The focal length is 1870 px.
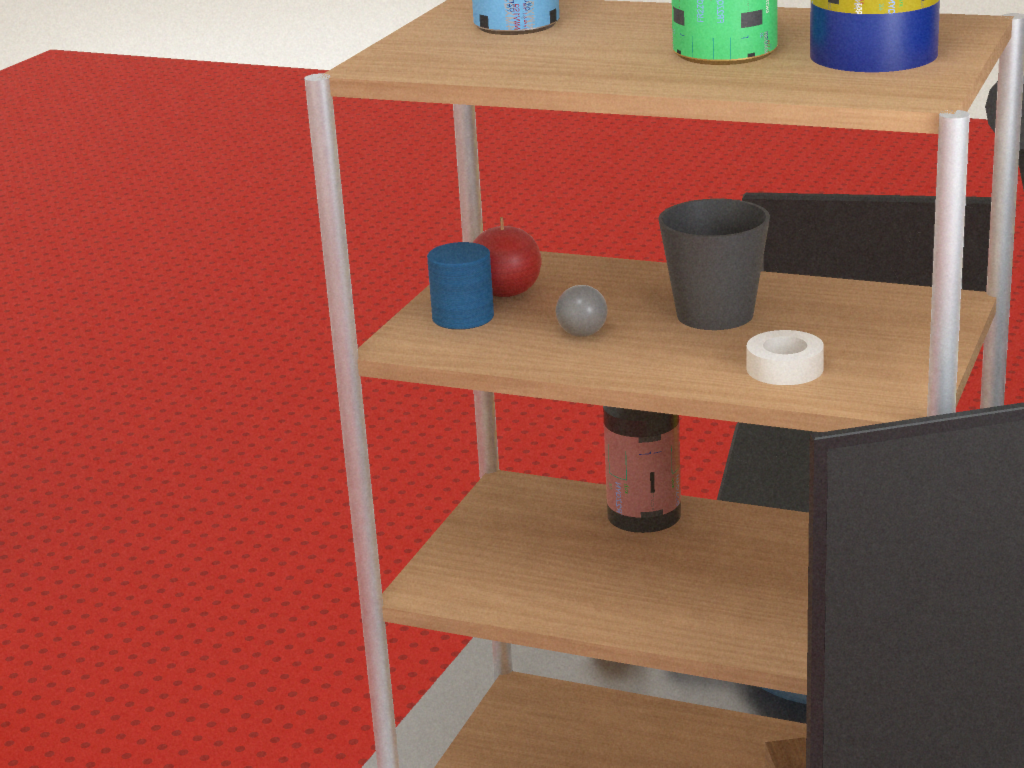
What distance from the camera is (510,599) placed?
1.52m

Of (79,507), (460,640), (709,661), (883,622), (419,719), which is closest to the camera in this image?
(883,622)

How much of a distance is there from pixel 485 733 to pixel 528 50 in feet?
2.20

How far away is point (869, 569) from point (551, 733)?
0.58 meters

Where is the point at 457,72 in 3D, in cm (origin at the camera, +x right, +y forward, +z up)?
(-3.9, 132.9, 22.1)

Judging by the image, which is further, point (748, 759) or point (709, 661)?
point (748, 759)

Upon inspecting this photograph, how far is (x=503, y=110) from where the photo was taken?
6.40 meters

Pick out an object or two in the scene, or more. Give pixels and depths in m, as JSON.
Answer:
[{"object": "cup", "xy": [714, 263], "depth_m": 1.408}]

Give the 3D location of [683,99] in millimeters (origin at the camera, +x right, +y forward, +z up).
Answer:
(114, 1241, 188)

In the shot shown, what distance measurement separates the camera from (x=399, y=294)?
4938 millimetres

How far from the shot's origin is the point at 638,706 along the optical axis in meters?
1.76

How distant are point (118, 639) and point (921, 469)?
8.277 ft

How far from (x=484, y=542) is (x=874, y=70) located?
1.821ft

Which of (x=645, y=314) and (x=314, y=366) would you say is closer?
(x=645, y=314)

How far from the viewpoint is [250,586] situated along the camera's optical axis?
3621 millimetres

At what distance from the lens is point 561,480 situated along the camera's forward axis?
170.2cm

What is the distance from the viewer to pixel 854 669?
124.5 cm

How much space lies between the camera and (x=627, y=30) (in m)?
1.41
